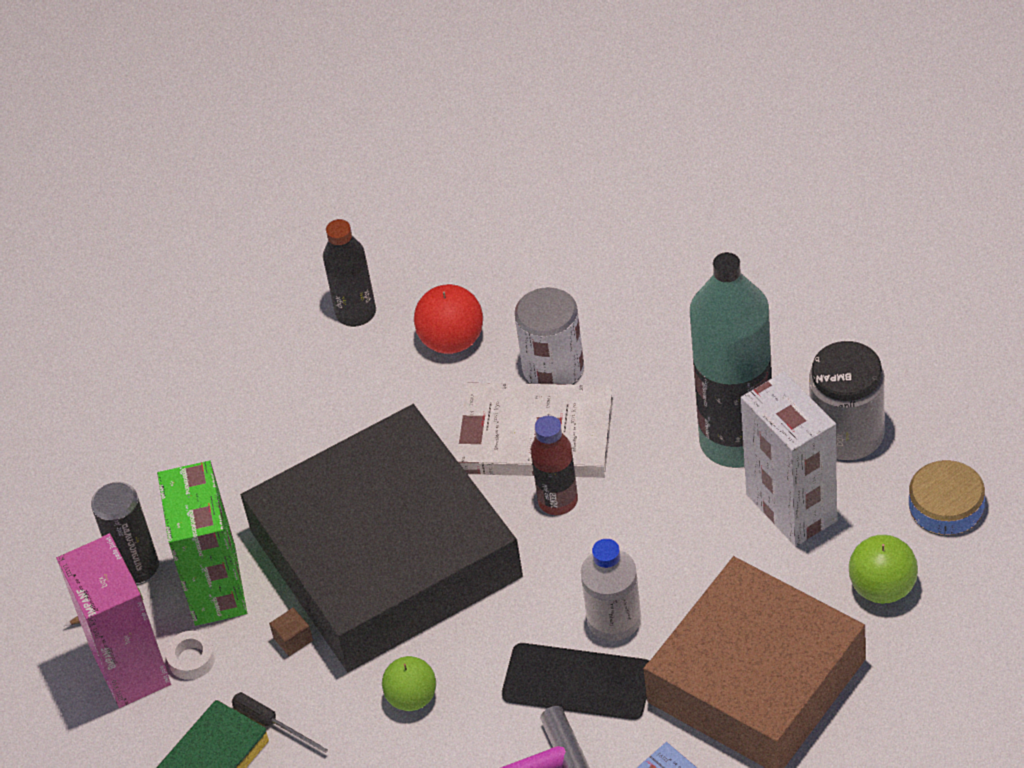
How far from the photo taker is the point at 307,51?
12.680 ft

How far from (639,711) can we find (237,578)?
47.3 centimetres

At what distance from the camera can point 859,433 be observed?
331.6cm

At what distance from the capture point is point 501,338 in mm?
3524

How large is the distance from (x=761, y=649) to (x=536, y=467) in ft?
1.141

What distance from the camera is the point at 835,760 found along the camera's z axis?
10.216ft

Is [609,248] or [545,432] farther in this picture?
[609,248]

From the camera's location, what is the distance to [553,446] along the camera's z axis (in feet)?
10.711

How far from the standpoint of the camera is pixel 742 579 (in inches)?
125.47

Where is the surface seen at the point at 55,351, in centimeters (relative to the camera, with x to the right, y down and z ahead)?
(-56.0, -4.0, 357.9)

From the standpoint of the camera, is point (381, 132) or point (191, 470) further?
point (381, 132)

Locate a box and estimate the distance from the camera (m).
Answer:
(790, 458), 3.167 m

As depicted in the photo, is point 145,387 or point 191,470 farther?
point 145,387

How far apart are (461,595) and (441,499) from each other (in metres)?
0.112

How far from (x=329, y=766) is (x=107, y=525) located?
14.60 inches

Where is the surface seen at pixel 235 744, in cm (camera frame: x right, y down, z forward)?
(-30.0, 39.1, 316.9)

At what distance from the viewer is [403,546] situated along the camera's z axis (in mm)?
3253

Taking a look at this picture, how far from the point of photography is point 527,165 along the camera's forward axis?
3.698 metres
